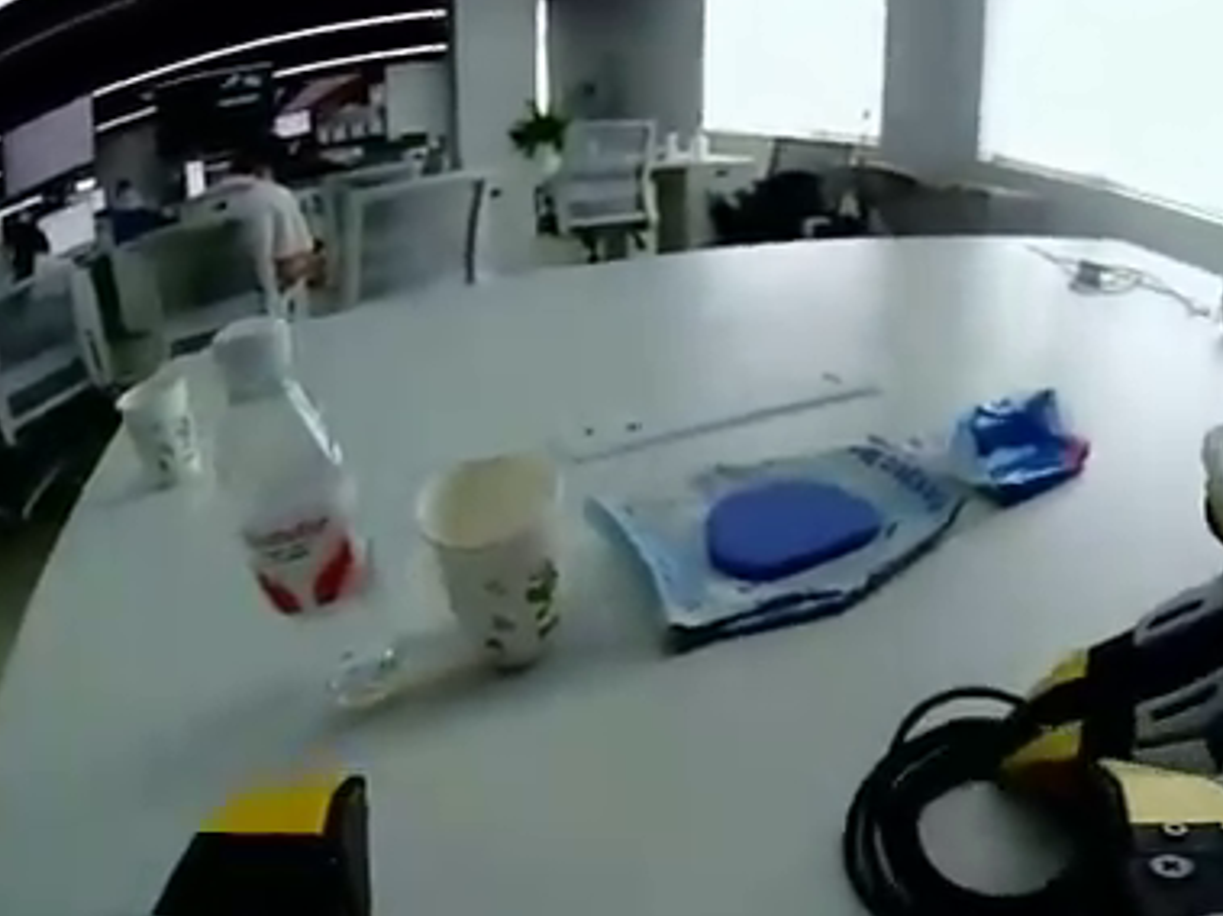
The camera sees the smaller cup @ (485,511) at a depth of 30.9 centimeters.
